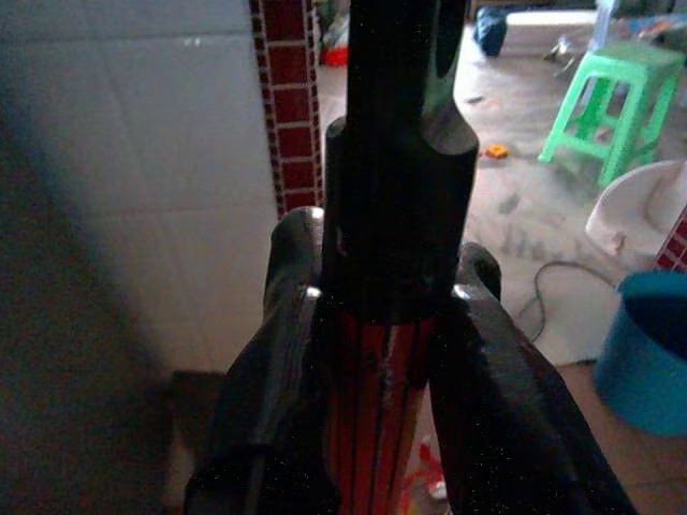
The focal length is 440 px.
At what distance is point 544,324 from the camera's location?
1.082m

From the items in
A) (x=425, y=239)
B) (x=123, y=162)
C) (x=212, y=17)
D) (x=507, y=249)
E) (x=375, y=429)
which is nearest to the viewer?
(x=425, y=239)

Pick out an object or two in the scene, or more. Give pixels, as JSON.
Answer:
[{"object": "dark grip cap", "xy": [396, 181]}]

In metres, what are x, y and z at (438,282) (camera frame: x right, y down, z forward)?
(0.015, 0.004, 0.073)

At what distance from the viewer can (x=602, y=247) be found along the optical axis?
1.283 metres

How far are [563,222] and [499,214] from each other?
0.647 feet

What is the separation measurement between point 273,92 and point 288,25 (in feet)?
0.256

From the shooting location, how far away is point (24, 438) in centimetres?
44.3

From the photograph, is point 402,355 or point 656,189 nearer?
point 402,355

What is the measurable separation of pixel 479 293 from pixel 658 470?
103.5 cm

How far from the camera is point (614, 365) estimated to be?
0.885 m

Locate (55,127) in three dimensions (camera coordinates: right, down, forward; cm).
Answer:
(-35.9, -15.9, 53.6)

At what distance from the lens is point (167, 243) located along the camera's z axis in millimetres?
667

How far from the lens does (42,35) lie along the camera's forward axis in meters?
0.473

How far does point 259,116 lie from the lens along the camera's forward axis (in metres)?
0.548

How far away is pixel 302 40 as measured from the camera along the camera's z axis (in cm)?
49.7

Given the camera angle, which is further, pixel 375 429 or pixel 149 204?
pixel 149 204

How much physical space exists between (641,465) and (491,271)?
3.276 ft
